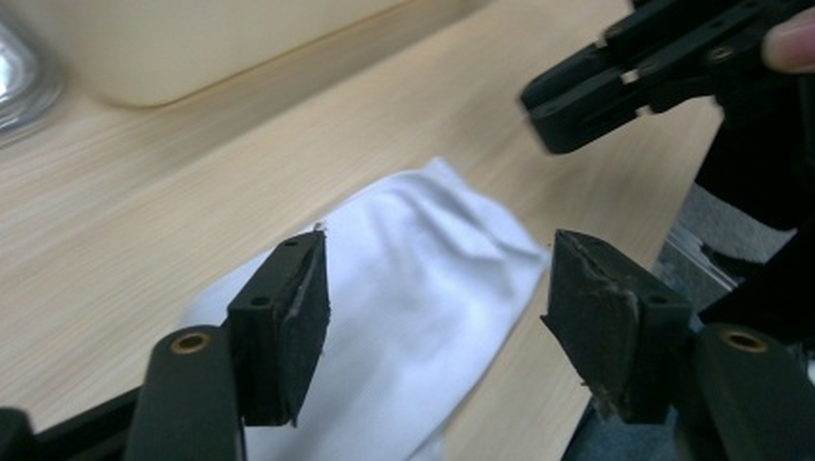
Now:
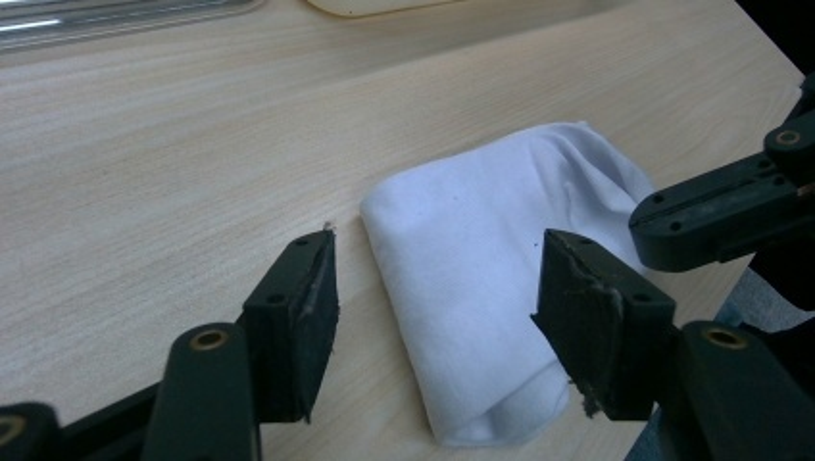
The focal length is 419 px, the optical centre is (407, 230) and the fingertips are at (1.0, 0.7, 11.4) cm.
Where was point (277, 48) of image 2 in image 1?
[79, 164]
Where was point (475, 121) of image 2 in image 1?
[328, 181]
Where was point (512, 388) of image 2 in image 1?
out of view
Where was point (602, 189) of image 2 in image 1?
[456, 235]
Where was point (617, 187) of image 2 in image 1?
[473, 228]
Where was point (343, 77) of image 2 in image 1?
[163, 175]
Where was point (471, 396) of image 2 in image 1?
out of view
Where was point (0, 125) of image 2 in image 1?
out of view
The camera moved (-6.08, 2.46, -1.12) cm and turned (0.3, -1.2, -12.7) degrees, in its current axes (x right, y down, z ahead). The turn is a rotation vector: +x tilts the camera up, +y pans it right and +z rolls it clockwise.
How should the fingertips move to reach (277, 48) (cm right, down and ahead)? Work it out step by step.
Match in image 1: (79, 164)
Lens distortion: small
With the camera's turn undone = (79, 164) rotated by (-0.3, 1.2, 12.7) degrees = (115, 99)
Shift in x = 115 − 277 = -162 px
Pixels from centre = 115 − 407 = -292 px
Depth = (focal length × move right − pixels from centre × move ahead) / shift = (419 × (-6.08) − (-292) × (-1.12)) / (-162) = (-2547.52 − 327.04) / (-162) = -2874.56 / (-162) = 17.7 cm
Right of the camera = (x − centre x) × depth / focal length = (277 − 407) × 17.7 / 419 = -5.5 cm
Down from the camera = (y − centre y) × depth / focal length = (48 − 230) × 17.7 / 419 = -7.7 cm
From the fingertips = (right, down, depth) − fingertips = (-5.5, -7.7, 17.7) − (1.0, 0.7, 11.4) = (-6.5, -8.4, 6.3) cm
Would closing now pinch that exact spot? no
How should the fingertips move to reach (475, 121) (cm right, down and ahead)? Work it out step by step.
Match in image 1: (328, 181)
Lens distortion: small
With the camera's turn undone = (328, 181) rotated by (-0.3, 1.2, 12.7) degrees = (349, 168)
Shift in x = 349 − 475 = -126 px
Pixels from centre = 349 − 407 = -58 px
Depth = (focal length × move right − pixels from centre × move ahead) / shift = (419 × (-6.08) − (-58) × (-1.12)) / (-126) = (-2547.52 − 64.96) / (-126) = -2612.48 / (-126) = 20.7 cm
Right of the camera = (x − centre x) × depth / focal length = (475 − 407) × 20.7 / 419 = 3.4 cm
Down from the camera = (y − centre y) × depth / focal length = (121 − 230) × 20.7 / 419 = -5.4 cm
From the fingertips = (right, down, depth) − fingertips = (3.4, -5.4, 20.7) − (1.0, 0.7, 11.4) = (2.4, -6.1, 9.3) cm
Would closing now pinch that exact spot? no
